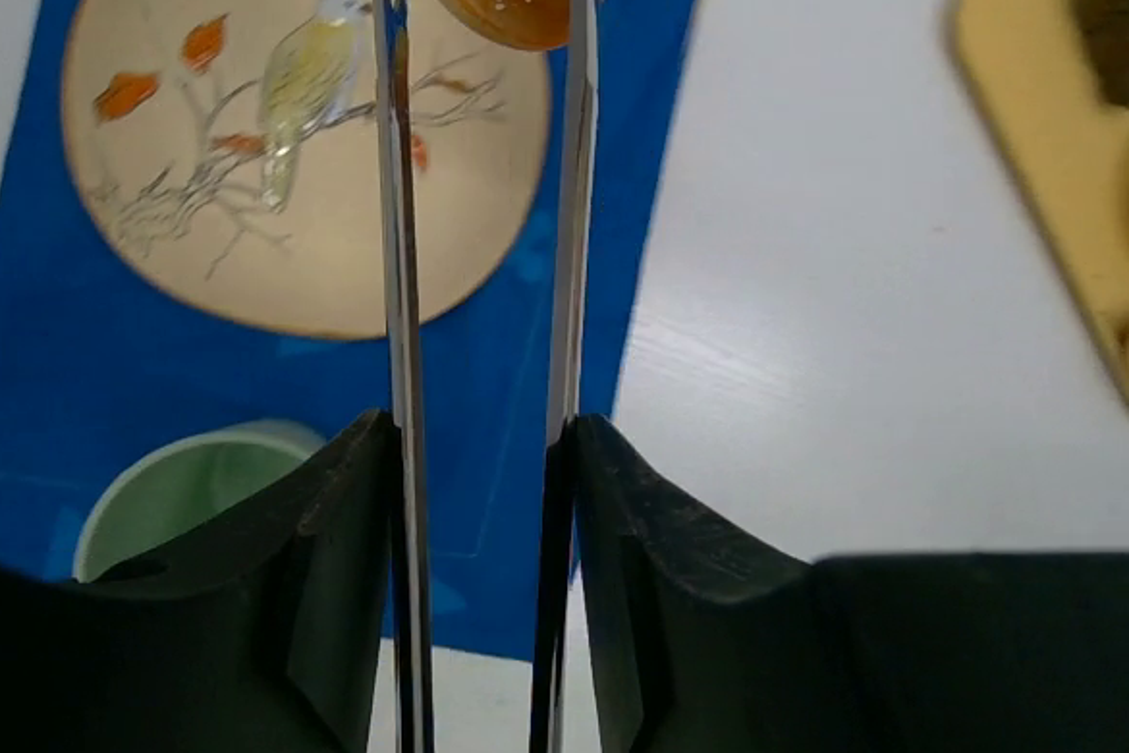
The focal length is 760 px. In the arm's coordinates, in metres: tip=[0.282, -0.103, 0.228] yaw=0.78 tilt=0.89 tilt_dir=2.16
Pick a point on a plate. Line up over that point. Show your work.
Plate: at (217, 85)
Going straight down, the gripper lands at: (402, 374)
Error right in the picture ≈ -0.081 m
Error up in the picture ≈ 0.128 m
Picture right, in the arm's axes = (cos(yaw), sin(yaw)) = (cos(0.78), sin(0.78)) = (0.711, 0.703)
Picture up, in the arm's axes = (-sin(yaw), cos(yaw)) = (-0.703, 0.711)
Move = error right × picture right + error up × picture up = -0.081 × (0.711, 0.703) + 0.128 × (-0.703, 0.711) = (-0.148, 0.034) m
Target = tip + move = (0.282, -0.103) + (-0.148, 0.034) = (0.134, -0.069) m
Length of the move = √((-0.148)² + 0.034²) = 0.152 m
Lined up already (within 0.02 m)? 0.152 ≥ 0.02, so no
